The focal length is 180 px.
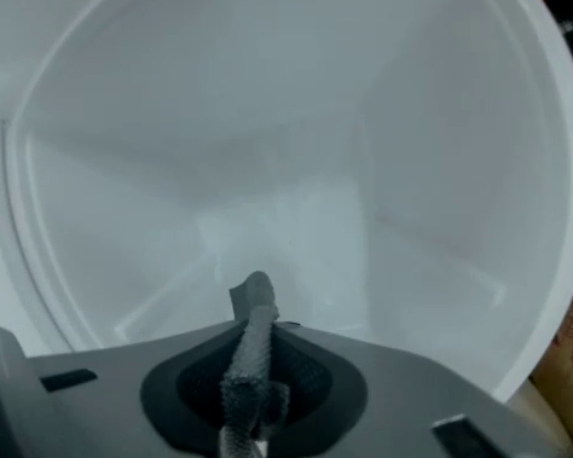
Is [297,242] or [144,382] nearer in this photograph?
[144,382]

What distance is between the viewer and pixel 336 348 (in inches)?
2.73

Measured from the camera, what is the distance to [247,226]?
0.662 feet

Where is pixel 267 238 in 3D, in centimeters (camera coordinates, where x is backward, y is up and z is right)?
(-20.5, -1.1, -2.1)

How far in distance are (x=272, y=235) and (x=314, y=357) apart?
0.150 m

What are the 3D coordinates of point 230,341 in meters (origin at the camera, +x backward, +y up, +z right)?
(-0.075, -0.053, -0.025)

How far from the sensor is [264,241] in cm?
20.6

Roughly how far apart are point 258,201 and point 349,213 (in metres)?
0.102

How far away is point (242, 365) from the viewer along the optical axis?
6.8cm

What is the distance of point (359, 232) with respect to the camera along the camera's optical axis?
205 mm

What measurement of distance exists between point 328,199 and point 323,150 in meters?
0.052

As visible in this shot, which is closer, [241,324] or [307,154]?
[241,324]

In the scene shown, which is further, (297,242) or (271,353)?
(297,242)

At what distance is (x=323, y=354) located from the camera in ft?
0.214

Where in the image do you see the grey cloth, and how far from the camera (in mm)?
(248, 383), 62 mm

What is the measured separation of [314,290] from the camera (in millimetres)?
219

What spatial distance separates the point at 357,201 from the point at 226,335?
0.180m

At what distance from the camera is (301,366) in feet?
0.226
